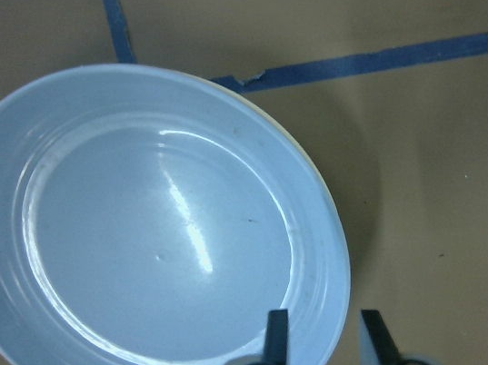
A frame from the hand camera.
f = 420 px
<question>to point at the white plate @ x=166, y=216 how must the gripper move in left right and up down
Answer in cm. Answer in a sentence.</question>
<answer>The move is 8.1 centimeters left and 3.2 centimeters up.</answer>
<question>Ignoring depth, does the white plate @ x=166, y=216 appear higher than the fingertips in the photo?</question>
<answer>Yes.</answer>
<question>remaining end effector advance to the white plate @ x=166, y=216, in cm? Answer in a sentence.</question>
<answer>It's 7.4 centimeters.</answer>
